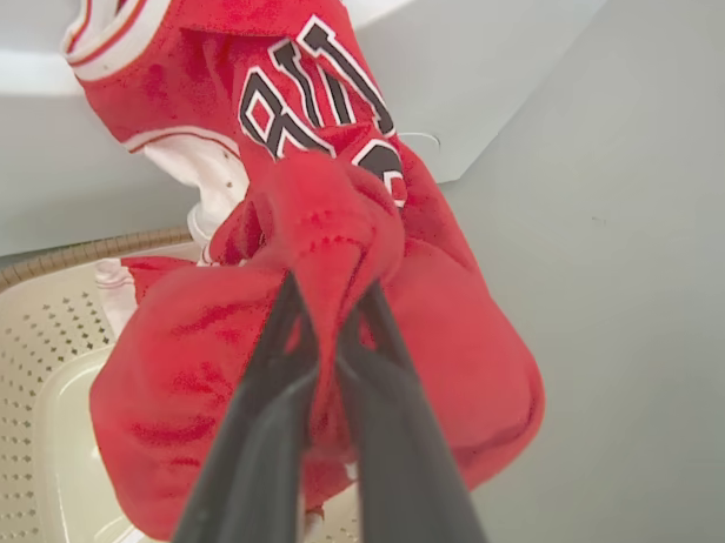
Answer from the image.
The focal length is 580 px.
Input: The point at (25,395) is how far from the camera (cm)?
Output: Maybe 43.1 cm.
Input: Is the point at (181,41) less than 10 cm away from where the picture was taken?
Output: no
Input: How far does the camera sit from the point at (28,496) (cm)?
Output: Maybe 41.8 cm.
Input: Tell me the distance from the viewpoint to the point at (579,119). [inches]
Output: The point at (579,119) sits about 28.0 in away.
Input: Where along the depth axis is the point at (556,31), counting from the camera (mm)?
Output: 385 mm.
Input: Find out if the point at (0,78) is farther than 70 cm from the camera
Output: no
